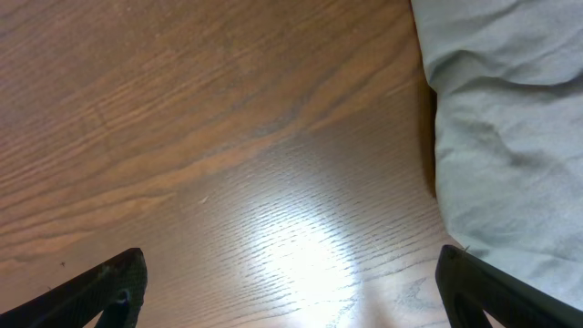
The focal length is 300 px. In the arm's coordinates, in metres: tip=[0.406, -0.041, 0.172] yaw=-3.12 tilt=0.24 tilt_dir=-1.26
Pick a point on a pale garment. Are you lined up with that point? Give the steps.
Pale garment: pixel (510, 182)
Spot straight below the gripper: (303, 162)
Offset right in the picture ≈ 0.161 m
Offset up in the picture ≈ -0.005 m
Picture right, in the arm's axes = (cos(yaw), sin(yaw)) = (cos(-3.12), sin(-3.12)) = (-1.000, -0.022)
Picture up, in the arm's axes = (-sin(yaw), cos(yaw)) = (0.022, -1.000)
Move = offset right × picture right + offset up × picture up = 0.161 × (-1.000, -0.022) + (-0.005) × (0.022, -1.000) = (-0.161, 0.001) m
Goal = tip + move = (0.406, -0.041) + (-0.161, 0.001) = (0.245, -0.040) m
Length of the move = √((-0.161)² + 0.001²) = 0.161 m
Lined up (within 0.02 m)? 0.161 ≥ 0.02, so no
